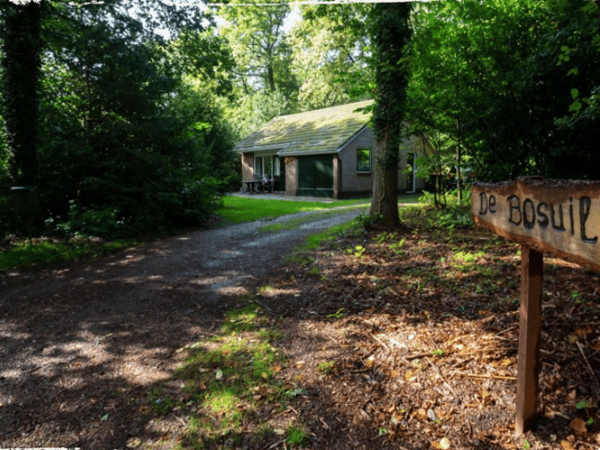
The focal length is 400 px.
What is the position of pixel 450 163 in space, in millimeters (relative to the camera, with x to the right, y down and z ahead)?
(3761, -1539, 9973)

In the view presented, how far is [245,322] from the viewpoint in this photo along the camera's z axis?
459cm

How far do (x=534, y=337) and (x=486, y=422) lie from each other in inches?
26.9

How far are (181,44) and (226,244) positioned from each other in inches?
258

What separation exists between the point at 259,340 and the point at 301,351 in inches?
21.6

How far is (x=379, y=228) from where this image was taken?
8.56 m

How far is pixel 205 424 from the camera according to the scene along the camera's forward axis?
2.92 m

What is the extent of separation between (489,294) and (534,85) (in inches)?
179

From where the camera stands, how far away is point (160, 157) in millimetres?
10604

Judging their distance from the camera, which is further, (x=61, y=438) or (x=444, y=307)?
(x=444, y=307)

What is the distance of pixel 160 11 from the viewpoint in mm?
10905

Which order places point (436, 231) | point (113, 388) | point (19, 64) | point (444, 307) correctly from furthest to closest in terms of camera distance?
point (19, 64) > point (436, 231) > point (444, 307) > point (113, 388)

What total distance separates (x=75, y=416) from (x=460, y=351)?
308 centimetres

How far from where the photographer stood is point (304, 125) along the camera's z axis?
2683 centimetres

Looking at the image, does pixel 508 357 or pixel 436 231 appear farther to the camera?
pixel 436 231

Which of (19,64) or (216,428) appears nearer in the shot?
(216,428)

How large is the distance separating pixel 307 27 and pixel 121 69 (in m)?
10.7

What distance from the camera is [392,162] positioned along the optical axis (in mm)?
8540

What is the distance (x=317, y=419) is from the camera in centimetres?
282

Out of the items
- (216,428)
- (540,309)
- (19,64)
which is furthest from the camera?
(19,64)

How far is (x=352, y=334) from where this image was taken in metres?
3.92

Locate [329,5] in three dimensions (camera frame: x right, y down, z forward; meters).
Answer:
(0.78, -5.71, 10.48)

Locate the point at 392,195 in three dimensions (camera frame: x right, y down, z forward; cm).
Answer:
(200, -63, 864)
